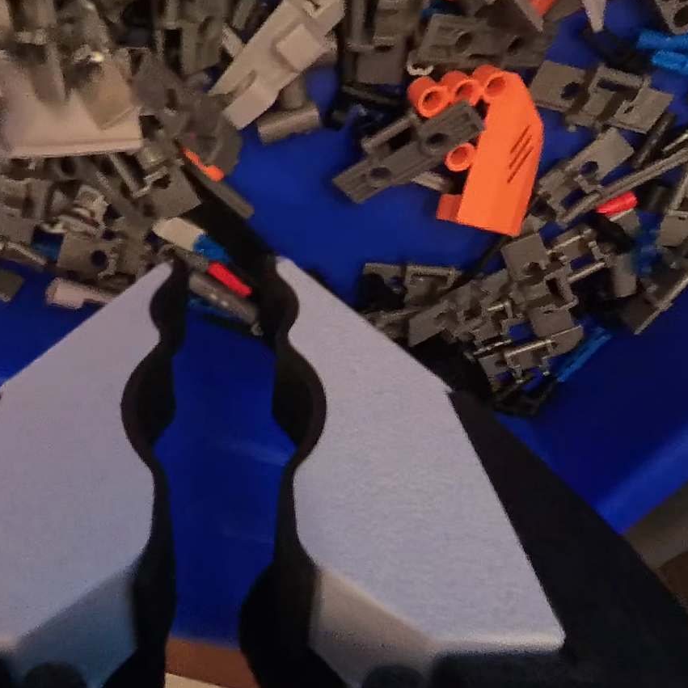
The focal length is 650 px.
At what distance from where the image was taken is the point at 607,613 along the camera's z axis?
72 mm

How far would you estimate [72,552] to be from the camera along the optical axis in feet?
0.220

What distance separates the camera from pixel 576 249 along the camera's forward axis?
214mm

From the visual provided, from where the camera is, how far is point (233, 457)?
0.175m

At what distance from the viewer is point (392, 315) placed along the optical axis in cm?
20.5

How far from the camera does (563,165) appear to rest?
0.192 meters

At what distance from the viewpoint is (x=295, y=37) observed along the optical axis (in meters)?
0.146

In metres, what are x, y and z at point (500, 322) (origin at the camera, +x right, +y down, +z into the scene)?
(0.047, -0.007, 0.221)

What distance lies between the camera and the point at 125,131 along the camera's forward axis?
0.149m

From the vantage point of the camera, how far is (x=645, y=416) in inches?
8.53
